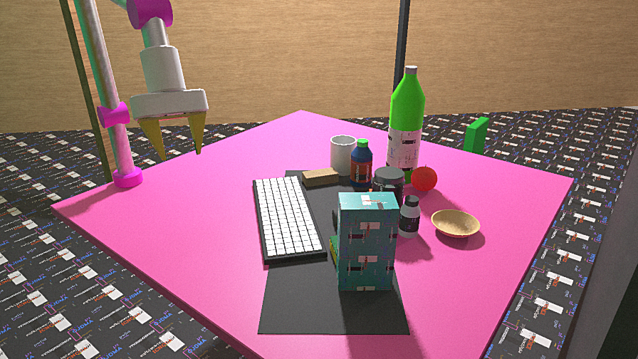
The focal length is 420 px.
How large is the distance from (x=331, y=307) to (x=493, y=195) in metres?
0.596

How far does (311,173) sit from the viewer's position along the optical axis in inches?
45.50

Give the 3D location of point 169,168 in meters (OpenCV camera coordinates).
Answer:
(-0.445, -0.033, 1.250)

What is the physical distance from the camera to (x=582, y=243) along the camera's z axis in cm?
222.6

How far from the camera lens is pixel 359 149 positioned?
1.107 m

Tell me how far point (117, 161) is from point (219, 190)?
0.281 meters

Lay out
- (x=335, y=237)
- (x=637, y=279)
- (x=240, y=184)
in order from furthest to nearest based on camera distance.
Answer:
(x=240, y=184) → (x=335, y=237) → (x=637, y=279)

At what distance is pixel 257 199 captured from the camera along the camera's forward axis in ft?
3.472

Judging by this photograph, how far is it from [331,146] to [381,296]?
524 millimetres

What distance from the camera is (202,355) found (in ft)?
5.223

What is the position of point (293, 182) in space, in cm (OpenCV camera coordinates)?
(-7.0, 0.9, 113.2)

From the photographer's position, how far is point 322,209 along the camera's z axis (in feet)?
3.411

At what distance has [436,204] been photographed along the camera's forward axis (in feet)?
3.503

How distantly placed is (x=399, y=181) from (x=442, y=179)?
32.0 cm

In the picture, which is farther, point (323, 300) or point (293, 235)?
point (293, 235)

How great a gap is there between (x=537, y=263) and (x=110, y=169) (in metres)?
2.223

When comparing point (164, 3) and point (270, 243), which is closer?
point (164, 3)

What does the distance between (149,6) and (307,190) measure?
57.9 cm

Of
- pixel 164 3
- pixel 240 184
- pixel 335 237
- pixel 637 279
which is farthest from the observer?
pixel 240 184

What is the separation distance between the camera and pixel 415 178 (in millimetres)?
1102

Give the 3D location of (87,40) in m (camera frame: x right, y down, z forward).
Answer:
(-0.543, -0.325, 0.990)

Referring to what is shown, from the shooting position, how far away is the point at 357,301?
75.8 cm
